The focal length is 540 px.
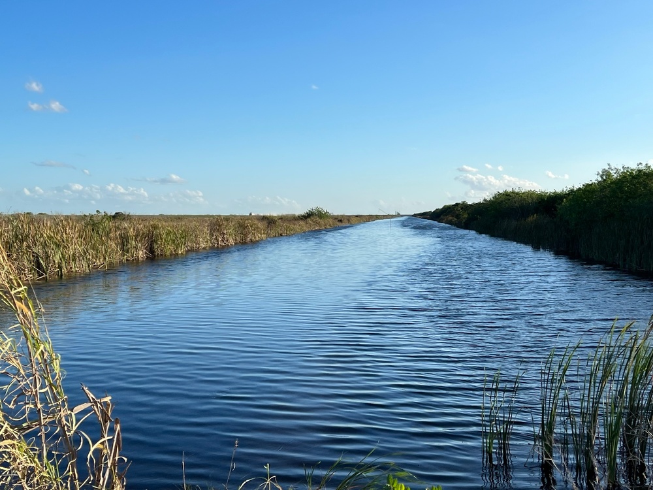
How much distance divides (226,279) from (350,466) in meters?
16.6

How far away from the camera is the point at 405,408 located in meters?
6.79

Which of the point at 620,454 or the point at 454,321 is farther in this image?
the point at 454,321

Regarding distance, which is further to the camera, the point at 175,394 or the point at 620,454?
the point at 175,394

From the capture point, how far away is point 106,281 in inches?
816

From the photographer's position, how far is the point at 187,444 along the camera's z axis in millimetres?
5766

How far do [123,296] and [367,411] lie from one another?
1235 centimetres

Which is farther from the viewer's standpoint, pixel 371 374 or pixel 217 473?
pixel 371 374

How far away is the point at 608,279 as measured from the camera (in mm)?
19703

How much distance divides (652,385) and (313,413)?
3.65m

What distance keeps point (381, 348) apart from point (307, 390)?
278cm

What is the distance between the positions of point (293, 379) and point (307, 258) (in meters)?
23.7

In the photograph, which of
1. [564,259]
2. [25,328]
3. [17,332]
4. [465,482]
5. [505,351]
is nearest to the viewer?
[25,328]

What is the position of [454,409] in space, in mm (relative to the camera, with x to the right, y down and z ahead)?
(1583, 2044, 6703)

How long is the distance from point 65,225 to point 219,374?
58.0ft

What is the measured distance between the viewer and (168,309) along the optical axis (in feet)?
48.6

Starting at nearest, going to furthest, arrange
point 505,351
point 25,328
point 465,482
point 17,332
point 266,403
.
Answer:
point 25,328, point 465,482, point 266,403, point 505,351, point 17,332

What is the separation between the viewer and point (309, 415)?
653cm

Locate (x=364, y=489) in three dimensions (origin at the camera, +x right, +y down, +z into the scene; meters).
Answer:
(0.28, 1.78, 3.96)

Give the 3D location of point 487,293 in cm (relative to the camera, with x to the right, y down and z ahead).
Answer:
(525, 156, 1762)

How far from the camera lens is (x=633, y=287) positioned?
17609mm

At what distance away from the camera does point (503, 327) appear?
39.6 ft

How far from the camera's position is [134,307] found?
1509cm
